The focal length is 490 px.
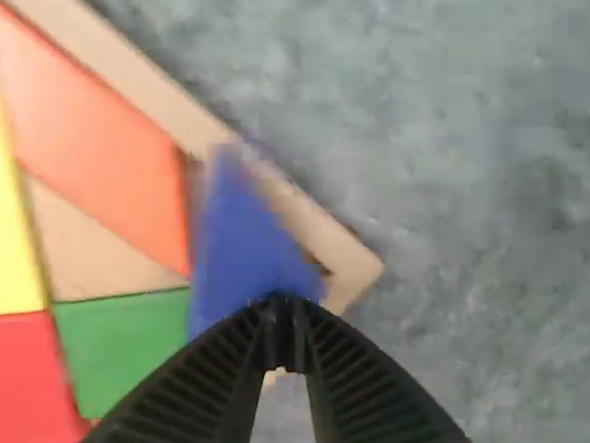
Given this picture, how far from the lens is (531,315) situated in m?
0.168

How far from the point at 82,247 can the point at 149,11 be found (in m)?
0.064

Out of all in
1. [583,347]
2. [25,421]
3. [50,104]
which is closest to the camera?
[50,104]

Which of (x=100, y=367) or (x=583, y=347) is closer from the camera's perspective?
(x=100, y=367)

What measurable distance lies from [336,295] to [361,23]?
0.253 feet

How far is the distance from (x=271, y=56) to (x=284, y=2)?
14mm

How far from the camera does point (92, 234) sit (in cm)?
13.3

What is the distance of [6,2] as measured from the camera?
0.113 metres

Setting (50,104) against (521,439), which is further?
(521,439)

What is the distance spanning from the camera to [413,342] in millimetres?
166

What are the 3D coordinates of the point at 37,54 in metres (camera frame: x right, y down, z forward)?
(-0.060, -0.039, 0.117)

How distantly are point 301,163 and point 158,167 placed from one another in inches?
1.59

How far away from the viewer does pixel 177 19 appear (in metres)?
0.128

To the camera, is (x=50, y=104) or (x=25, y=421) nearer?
(x=50, y=104)

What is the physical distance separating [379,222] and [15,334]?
108mm

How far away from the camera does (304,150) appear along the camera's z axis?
14.1 centimetres

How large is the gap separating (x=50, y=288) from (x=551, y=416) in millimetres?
178

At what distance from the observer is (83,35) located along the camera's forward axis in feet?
0.385

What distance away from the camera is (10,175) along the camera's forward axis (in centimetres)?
12.3

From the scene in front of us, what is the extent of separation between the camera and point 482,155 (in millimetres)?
148

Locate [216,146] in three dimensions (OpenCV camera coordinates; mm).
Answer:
(-20, -20, 128)

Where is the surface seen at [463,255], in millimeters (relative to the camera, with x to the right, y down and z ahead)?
(55, 11, 158)

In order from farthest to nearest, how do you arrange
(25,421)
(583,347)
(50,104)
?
(583,347) → (25,421) → (50,104)
